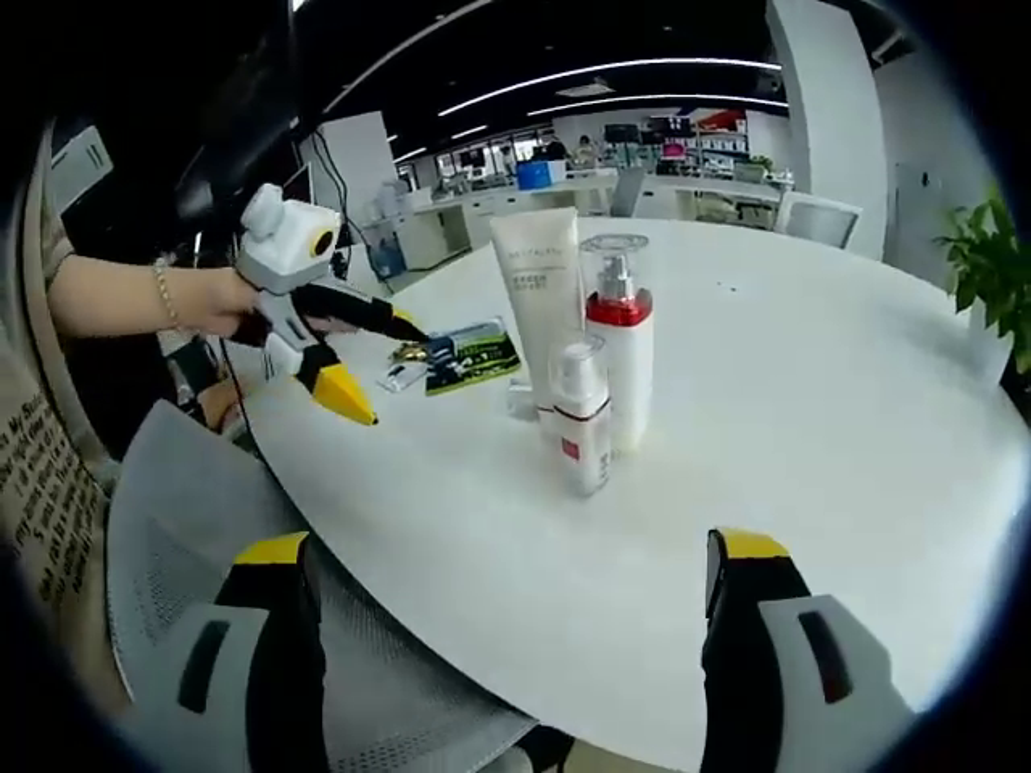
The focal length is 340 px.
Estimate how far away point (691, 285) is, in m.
0.488
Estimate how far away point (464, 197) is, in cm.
313.4
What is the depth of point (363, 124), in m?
3.225
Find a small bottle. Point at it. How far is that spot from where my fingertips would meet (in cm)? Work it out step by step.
Where the fingertips would meet: at (540, 524), depth ≈ 12.8 cm
Small bottle: at (582, 427), depth ≈ 19.5 cm
Forward = object depth - fingertip depth = 19.5 - 12.8 = 6.7 cm
Right of the fingertips ≈ 3.0 cm
Down from the fingertips ≈ -3.1 cm
Straight-line distance = √(forward² + right² + down²) = √(6.7² + 3.0² + (-3.1)²) = 8.0 cm
